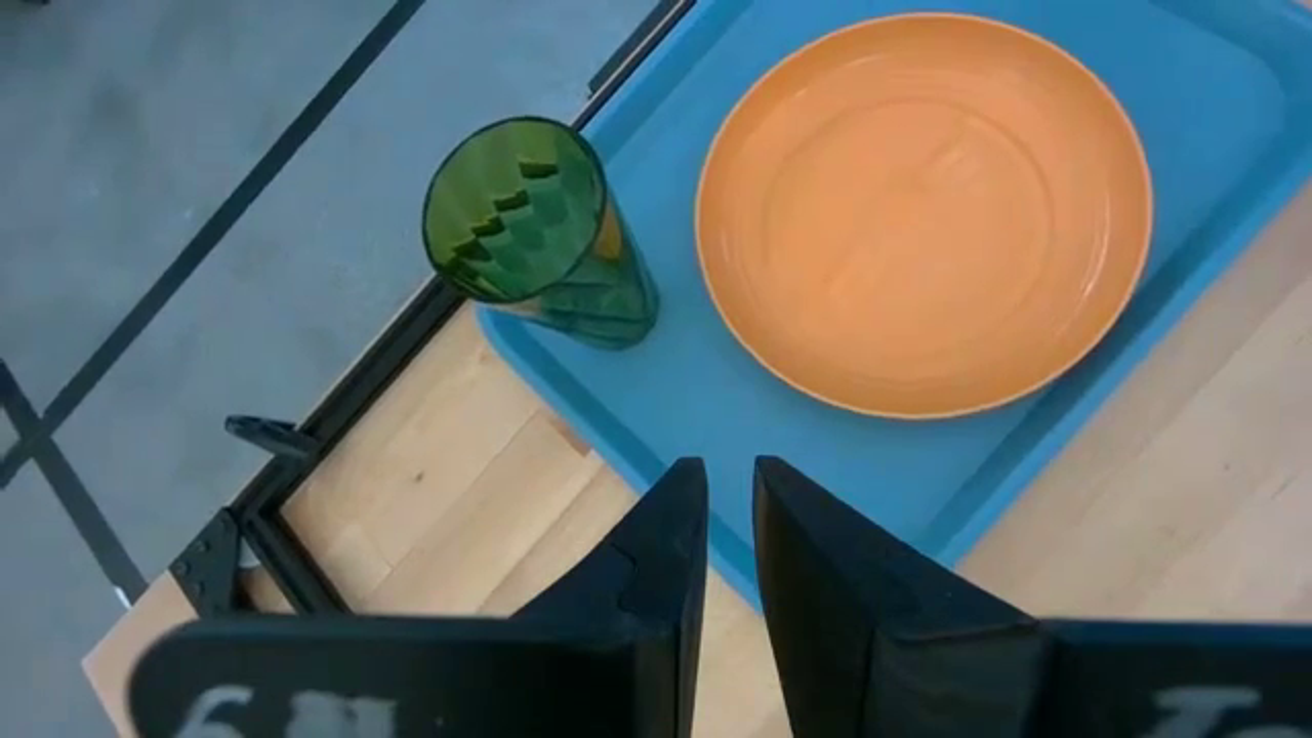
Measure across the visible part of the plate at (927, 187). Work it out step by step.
Real size ≈ 24.8 cm
Edge pixels: (698, 216), (1151, 216)
Size in pixels = 1151 − 698 = 453 px
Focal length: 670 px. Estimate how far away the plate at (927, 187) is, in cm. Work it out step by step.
Depth = focal length × real size / size in pixels = 670 × 24.8 / 453 = 36.7 cm
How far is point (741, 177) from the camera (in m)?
0.418
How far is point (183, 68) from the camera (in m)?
1.858
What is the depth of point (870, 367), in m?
0.390
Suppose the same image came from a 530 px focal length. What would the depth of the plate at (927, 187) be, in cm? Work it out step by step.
Depth = focal length × real size / size in pixels = 530 × 24.8 / 453 = 29.0 cm
